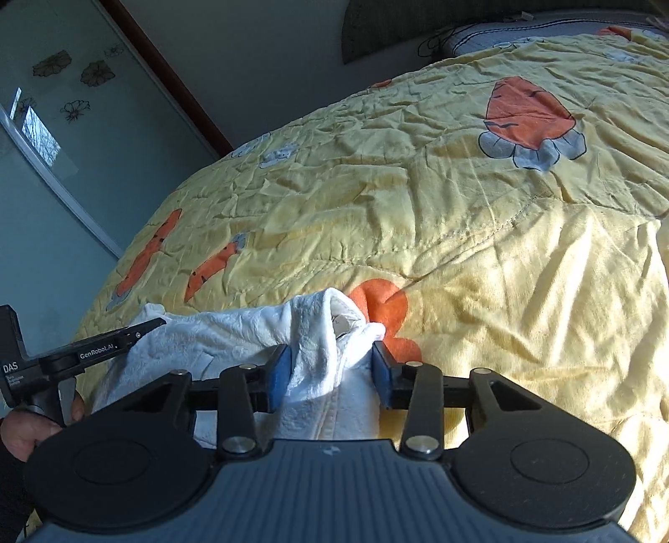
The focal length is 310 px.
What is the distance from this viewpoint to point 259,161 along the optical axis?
19.34 inches

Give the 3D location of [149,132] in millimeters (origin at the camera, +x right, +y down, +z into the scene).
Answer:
(-777, -632, 1077)

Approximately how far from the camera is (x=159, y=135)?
112.7 cm

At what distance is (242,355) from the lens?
0.15 meters

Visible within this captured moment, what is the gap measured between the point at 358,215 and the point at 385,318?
0.11 meters

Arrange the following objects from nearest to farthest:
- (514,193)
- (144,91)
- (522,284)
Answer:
(522,284), (514,193), (144,91)

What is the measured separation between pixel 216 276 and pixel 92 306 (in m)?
0.41

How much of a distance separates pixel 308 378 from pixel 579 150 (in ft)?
0.79

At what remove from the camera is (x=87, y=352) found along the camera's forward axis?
18.7 cm

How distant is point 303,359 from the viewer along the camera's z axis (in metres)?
0.13

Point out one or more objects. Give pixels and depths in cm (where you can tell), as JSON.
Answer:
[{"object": "quilt", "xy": [481, 201], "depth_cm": 18.6}, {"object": "pants", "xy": [318, 330], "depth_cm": 13.0}, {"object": "glass panel", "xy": [50, 125]}]

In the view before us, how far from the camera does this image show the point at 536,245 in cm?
14.2

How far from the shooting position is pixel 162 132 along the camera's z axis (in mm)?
1140

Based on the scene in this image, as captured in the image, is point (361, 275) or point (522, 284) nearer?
point (522, 284)

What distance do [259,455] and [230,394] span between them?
25 mm

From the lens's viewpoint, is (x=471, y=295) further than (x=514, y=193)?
No

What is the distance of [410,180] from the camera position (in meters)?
0.24

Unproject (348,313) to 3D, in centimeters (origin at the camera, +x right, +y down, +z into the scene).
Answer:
(0.8, 1.5, 13.8)
